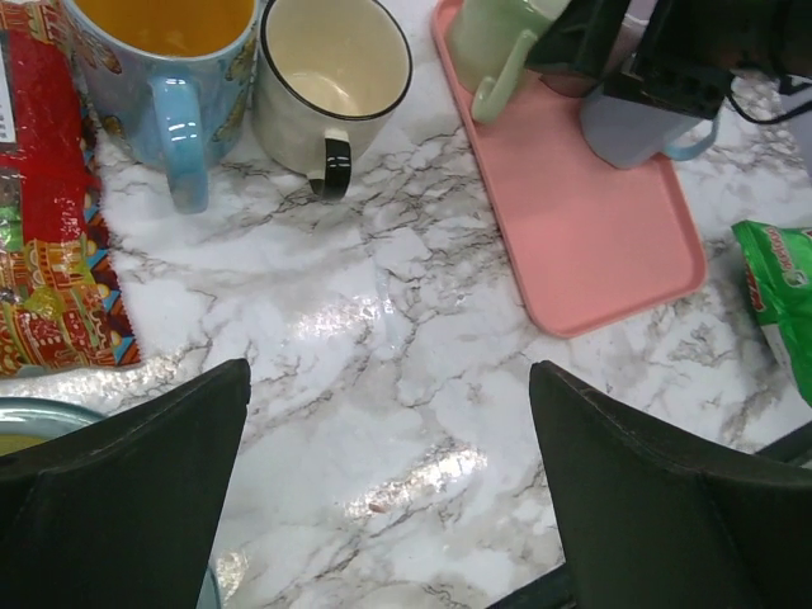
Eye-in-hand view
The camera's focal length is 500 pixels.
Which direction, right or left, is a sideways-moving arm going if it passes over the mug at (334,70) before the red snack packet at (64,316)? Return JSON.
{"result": "left"}
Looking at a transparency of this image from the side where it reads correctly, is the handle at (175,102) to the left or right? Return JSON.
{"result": "left"}
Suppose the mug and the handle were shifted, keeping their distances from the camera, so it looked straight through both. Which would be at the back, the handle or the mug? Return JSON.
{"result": "the mug"}
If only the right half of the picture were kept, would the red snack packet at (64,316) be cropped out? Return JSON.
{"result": "yes"}
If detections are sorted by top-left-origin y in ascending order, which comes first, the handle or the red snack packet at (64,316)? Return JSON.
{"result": "the handle"}
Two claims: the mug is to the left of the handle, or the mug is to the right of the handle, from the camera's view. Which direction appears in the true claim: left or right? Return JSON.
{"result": "right"}
